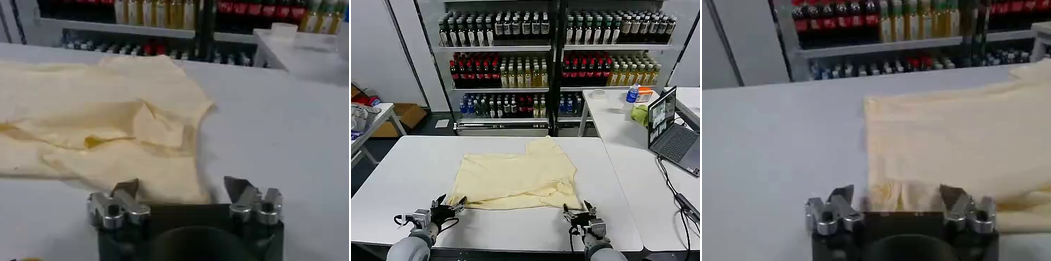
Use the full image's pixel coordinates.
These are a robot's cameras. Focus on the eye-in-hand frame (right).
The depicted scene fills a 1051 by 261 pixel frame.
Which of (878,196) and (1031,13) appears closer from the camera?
(878,196)

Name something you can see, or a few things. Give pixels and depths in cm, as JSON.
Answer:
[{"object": "shirt", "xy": [989, 134], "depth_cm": 31.8}]

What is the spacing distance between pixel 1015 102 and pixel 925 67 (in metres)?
0.967

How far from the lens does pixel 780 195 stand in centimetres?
25.2

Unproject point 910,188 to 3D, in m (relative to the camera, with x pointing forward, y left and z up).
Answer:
(0.241, -0.035, -0.060)

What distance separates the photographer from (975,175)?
0.251m

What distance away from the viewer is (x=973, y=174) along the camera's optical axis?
252 millimetres

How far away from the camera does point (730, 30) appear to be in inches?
67.16

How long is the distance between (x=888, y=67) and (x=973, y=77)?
896mm

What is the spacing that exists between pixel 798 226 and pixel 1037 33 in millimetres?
1296

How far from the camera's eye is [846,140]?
33.7 centimetres

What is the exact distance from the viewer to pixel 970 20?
45.11 inches

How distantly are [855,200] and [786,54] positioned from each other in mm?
1102

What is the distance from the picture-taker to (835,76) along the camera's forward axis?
1293 millimetres

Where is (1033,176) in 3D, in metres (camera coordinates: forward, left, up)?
(0.240, -0.166, -0.048)

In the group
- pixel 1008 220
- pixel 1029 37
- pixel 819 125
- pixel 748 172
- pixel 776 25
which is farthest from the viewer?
pixel 1029 37

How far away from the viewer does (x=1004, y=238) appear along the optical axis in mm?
184

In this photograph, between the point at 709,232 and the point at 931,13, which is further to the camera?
the point at 931,13
